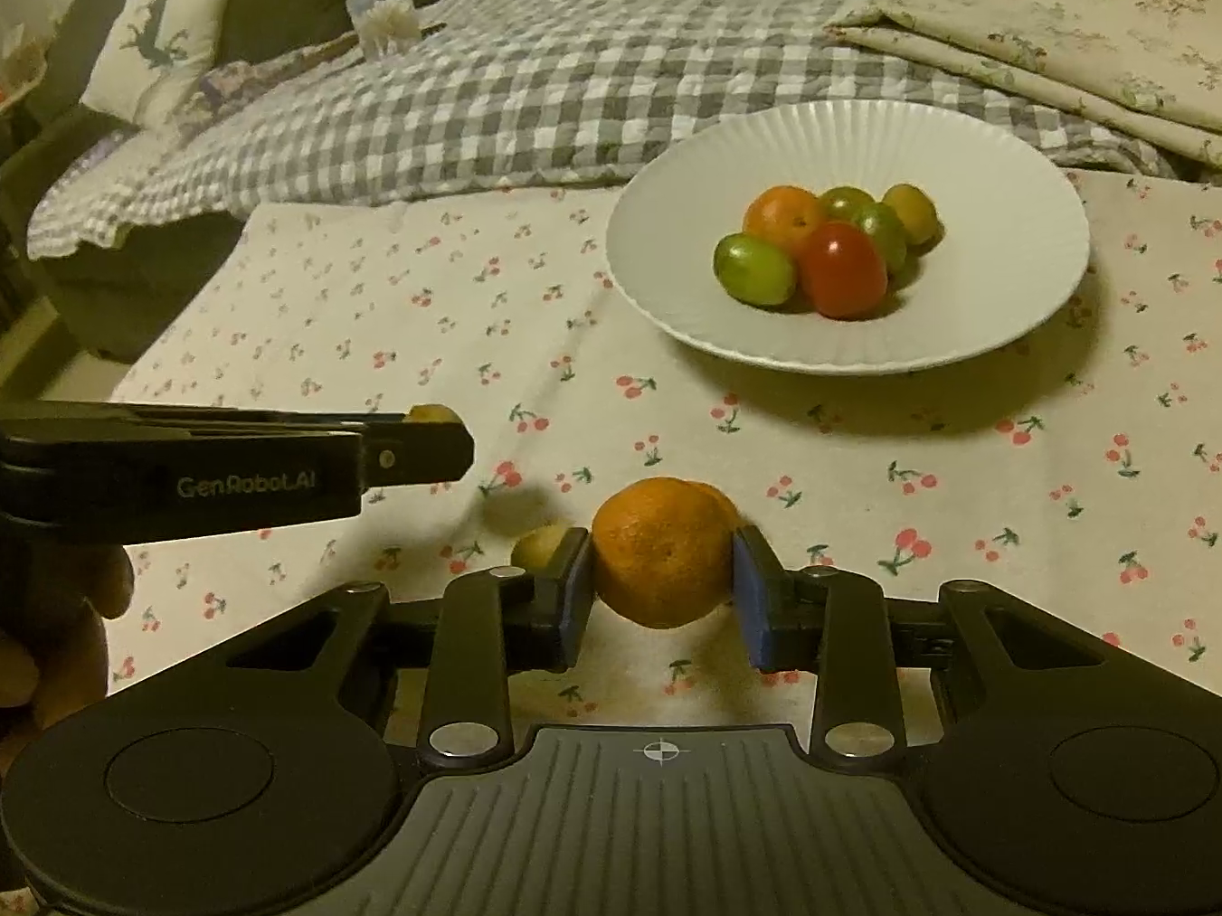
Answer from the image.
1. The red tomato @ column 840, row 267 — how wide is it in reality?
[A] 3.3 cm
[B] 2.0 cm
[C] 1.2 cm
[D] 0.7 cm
[A] 3.3 cm
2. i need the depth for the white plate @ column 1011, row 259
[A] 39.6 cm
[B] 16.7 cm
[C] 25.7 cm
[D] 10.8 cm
[C] 25.7 cm
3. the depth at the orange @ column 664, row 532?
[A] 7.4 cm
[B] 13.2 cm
[B] 13.2 cm
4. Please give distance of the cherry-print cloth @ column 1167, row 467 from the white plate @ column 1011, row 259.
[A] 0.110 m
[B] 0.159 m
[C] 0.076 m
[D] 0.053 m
[A] 0.110 m
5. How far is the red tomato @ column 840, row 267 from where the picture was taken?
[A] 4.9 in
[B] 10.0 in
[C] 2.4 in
[B] 10.0 in
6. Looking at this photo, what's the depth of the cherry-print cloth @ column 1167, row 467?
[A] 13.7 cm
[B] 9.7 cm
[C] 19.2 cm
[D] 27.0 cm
[C] 19.2 cm
